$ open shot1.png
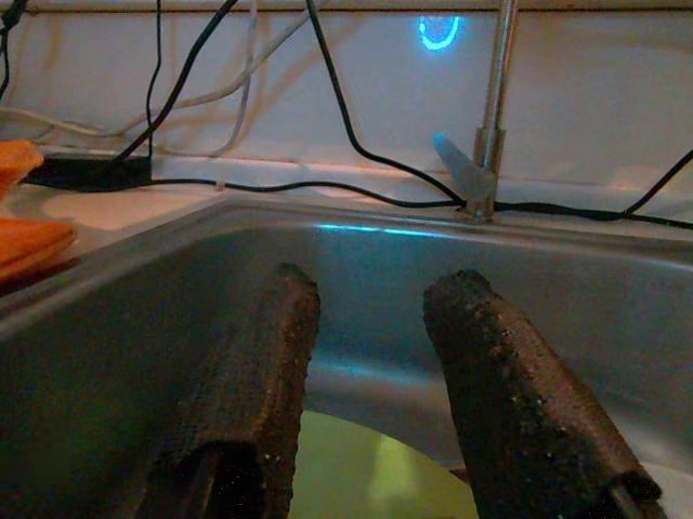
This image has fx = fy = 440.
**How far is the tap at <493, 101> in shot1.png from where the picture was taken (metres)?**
~0.411 meters

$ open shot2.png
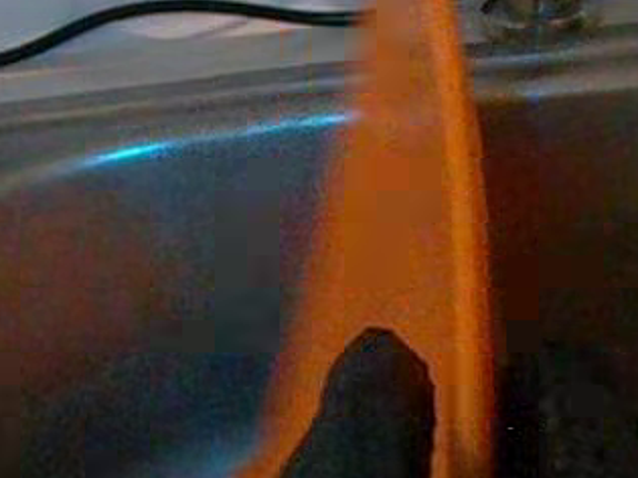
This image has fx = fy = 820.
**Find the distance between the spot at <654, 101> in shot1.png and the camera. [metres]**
~0.424 meters

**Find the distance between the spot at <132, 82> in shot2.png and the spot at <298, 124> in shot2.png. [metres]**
~0.093 meters

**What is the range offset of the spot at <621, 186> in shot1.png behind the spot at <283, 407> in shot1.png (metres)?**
~0.393 meters

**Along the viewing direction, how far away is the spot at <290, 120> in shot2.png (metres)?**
~0.304 meters

